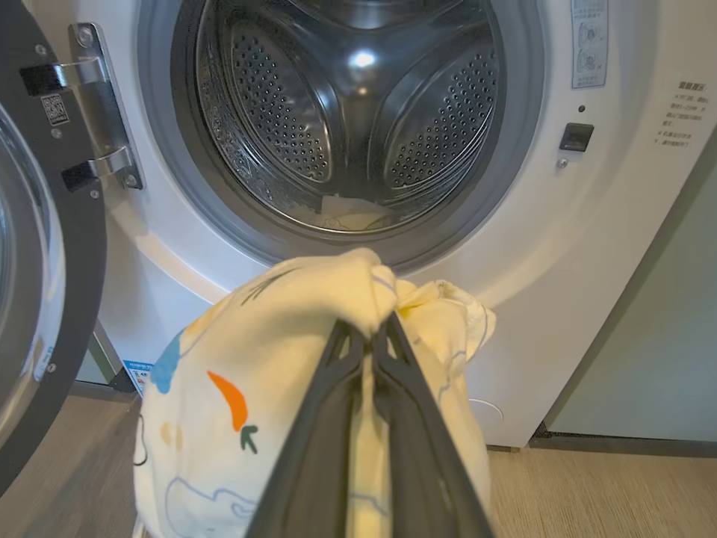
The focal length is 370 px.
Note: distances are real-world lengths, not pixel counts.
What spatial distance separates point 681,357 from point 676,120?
30.5 cm

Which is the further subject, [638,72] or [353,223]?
[353,223]

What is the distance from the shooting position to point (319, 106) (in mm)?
362

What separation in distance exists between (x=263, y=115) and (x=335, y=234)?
145 millimetres

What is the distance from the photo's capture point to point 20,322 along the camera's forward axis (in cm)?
24.1

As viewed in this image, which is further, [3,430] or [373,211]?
[373,211]

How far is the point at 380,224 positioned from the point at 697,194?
286mm

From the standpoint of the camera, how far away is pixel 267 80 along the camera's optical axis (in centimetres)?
35.3

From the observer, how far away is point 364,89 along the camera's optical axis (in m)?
0.342

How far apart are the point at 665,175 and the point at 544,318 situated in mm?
177

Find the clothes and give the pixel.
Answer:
(264, 351)

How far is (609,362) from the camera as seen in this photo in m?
0.432

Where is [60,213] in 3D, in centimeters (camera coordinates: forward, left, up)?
(28.6, 23.4, 4.4)

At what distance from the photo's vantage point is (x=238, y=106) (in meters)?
0.373

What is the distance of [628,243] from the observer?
1.083 feet

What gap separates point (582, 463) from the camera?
56.6cm

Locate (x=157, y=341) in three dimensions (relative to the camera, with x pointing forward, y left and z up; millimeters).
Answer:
(469, 253, -91)

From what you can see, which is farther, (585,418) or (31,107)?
(585,418)
